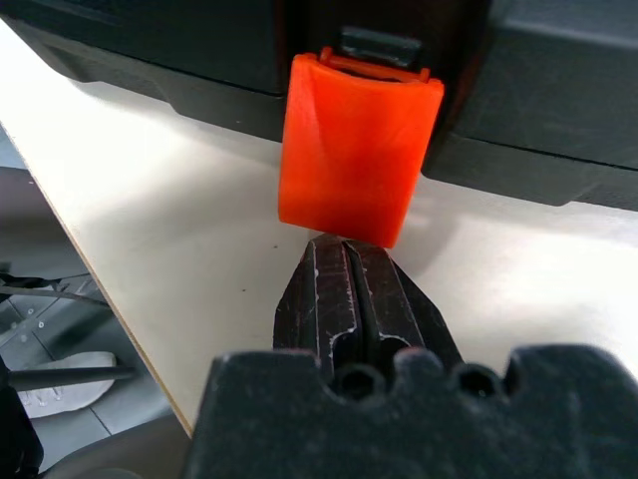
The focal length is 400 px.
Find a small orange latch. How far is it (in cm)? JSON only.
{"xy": [360, 117], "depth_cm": 7.5}
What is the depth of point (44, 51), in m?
0.105
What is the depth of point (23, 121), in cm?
13.0
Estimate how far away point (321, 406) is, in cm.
5.3
